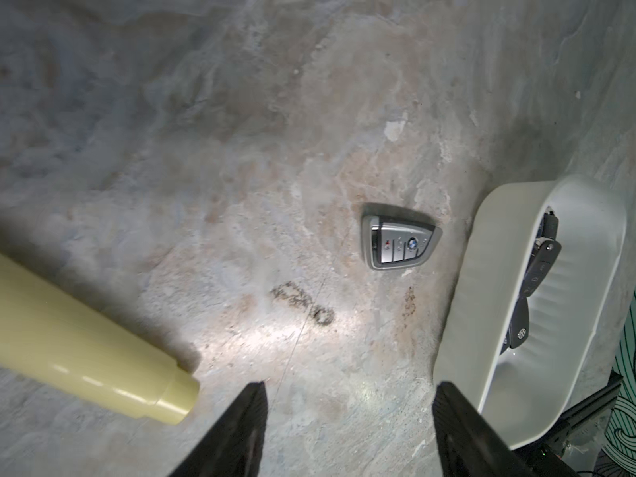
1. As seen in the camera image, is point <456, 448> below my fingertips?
Yes.
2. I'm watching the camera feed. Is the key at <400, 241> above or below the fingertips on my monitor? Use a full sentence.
In the shot, the key at <400, 241> is above the fingertips.
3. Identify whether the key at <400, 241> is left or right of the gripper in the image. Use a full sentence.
The key at <400, 241> lies to the gripper's right.
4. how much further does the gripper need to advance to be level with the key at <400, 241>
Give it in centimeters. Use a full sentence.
The approach-axis offset between the TCP and the key at <400, 241> is 12.7cm.
